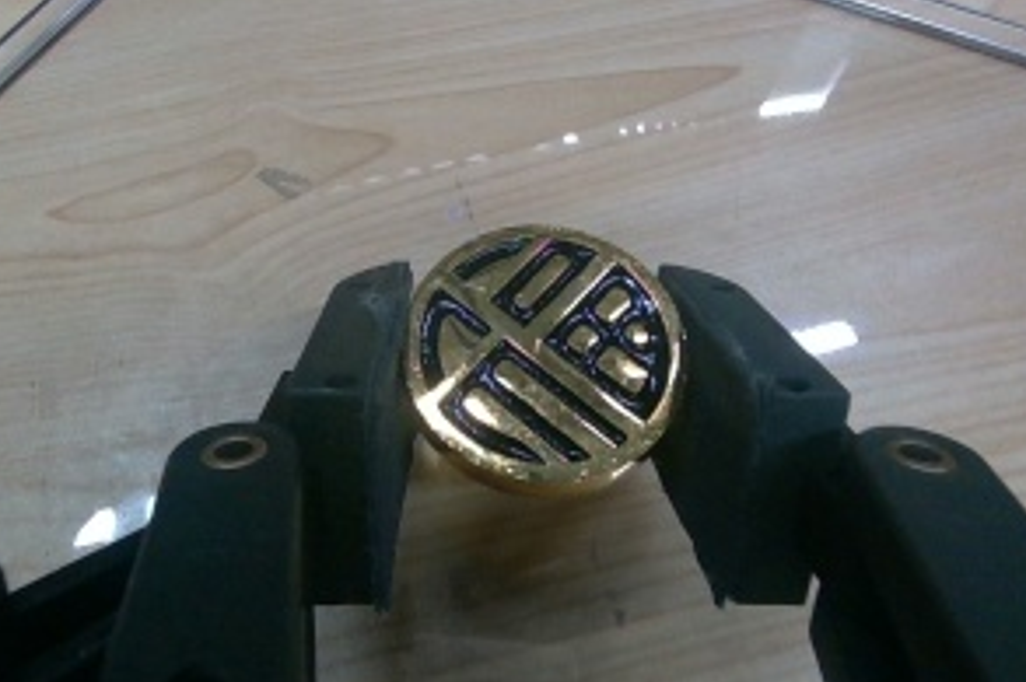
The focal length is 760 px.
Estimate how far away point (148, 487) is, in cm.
11.2
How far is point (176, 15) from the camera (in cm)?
16.1
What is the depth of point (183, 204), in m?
0.137
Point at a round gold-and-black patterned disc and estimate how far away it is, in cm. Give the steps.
Position in the image: (548, 334)
Edges: (407, 361), (681, 361)
Size in the image = 681 − 407 = 274 px
Physical size ≈ 3.2 cm
Distance from the camera = focal length × physical size / size in the image = 760 × 3.2 / 274 = 8.9 cm
